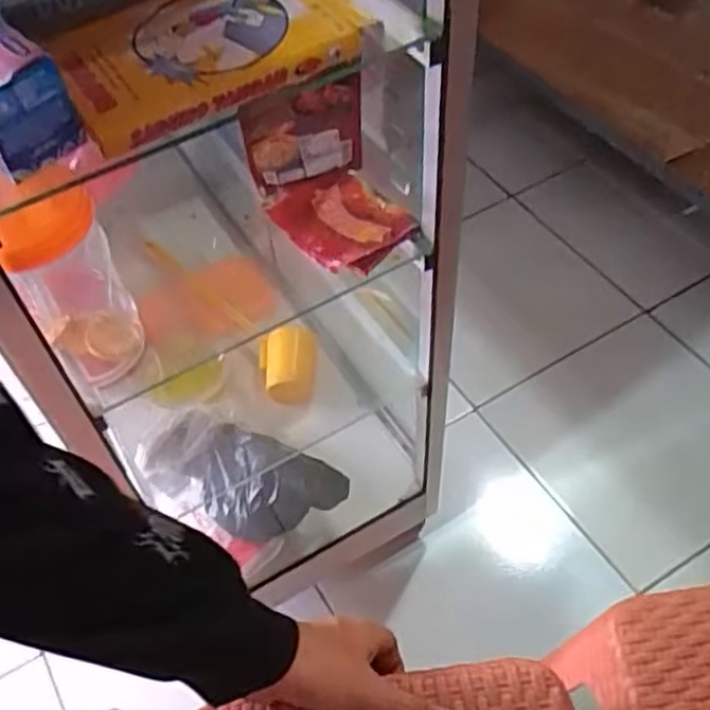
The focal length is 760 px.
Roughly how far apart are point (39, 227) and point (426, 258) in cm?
34.9

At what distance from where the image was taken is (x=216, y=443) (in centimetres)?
101.4

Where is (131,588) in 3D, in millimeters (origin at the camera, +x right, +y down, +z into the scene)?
(-125, 131, 412)

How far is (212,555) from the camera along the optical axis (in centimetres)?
46.8

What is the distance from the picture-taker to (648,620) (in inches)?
25.66

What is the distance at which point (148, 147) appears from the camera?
0.482 metres

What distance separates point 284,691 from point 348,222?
1.394 feet

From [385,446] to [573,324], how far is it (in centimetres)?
67.8

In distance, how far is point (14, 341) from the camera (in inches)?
20.49

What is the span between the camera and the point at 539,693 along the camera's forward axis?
519 millimetres

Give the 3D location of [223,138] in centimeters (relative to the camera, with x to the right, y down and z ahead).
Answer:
(-19.5, -31.2, 112.7)

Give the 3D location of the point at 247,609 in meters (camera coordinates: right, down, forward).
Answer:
(-0.068, 0.161, 0.466)

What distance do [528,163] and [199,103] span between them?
1.347 metres

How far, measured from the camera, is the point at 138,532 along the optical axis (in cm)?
41.9

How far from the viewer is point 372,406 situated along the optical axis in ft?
3.756

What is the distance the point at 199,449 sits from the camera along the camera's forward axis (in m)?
1.060

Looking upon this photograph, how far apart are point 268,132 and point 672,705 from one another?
61.0cm
